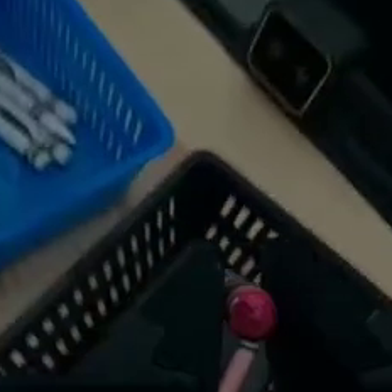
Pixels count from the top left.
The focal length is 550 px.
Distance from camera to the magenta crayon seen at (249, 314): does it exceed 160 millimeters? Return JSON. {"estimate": false}
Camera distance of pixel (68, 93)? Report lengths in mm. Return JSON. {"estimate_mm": 260}
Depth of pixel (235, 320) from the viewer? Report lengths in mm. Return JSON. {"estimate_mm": 88}
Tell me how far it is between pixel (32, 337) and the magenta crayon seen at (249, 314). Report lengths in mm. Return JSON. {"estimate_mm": 114}
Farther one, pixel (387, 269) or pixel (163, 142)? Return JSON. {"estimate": "pixel (387, 269)"}
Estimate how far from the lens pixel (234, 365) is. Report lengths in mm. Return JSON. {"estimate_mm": 219}
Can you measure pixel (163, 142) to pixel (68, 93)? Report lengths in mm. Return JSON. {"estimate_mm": 82}
